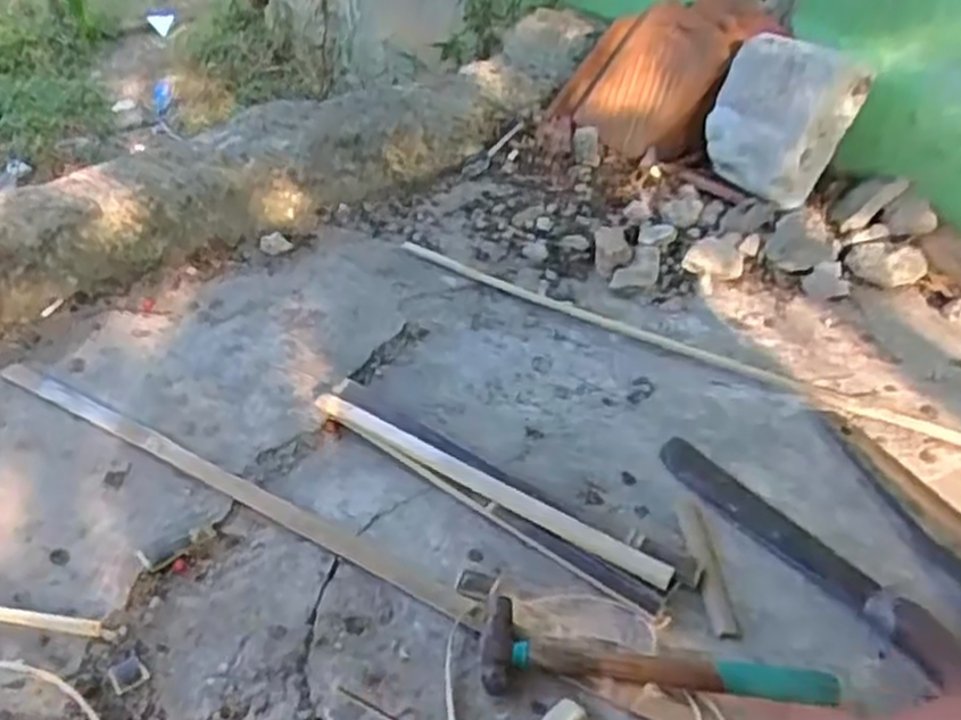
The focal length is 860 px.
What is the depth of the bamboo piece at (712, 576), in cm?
81.9
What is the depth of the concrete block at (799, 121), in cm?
132.9
